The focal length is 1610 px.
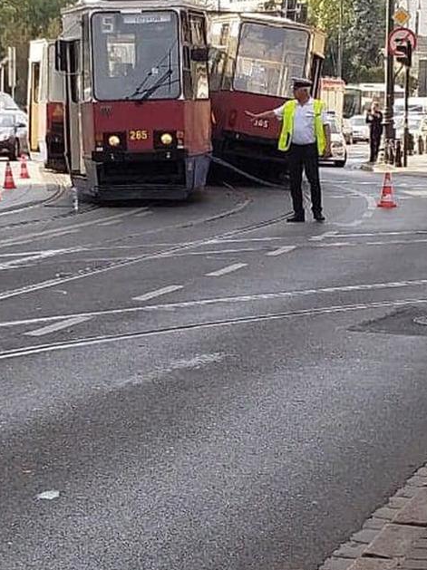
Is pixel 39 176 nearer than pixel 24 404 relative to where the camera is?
No

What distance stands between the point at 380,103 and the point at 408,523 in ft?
188

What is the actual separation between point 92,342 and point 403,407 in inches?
121

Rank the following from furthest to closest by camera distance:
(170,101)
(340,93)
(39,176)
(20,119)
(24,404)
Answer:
(340,93), (20,119), (39,176), (170,101), (24,404)

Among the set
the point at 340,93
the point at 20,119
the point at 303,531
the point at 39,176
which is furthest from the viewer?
the point at 340,93

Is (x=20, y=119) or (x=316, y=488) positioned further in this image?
(x=20, y=119)

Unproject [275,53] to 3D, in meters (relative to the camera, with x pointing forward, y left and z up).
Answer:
(33.23, -1.27, 4.78)

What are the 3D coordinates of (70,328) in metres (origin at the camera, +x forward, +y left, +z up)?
(12.44, 1.11, -0.34)

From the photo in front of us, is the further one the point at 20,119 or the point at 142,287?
the point at 20,119

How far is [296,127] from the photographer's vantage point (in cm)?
2242

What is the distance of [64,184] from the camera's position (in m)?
34.2

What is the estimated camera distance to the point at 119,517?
684 centimetres

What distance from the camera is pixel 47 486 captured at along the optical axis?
737cm

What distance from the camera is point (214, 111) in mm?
32953

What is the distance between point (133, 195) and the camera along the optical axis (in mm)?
26093

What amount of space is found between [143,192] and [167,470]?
1852 cm

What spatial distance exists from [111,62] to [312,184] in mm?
4908

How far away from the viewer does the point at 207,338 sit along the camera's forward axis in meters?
12.0

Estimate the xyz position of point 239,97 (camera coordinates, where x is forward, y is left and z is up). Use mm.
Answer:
(32557, -530, 3789)

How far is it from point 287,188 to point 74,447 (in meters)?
24.4

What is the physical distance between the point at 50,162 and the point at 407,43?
1254cm

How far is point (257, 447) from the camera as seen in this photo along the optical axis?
8238mm

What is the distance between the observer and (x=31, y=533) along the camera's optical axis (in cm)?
658
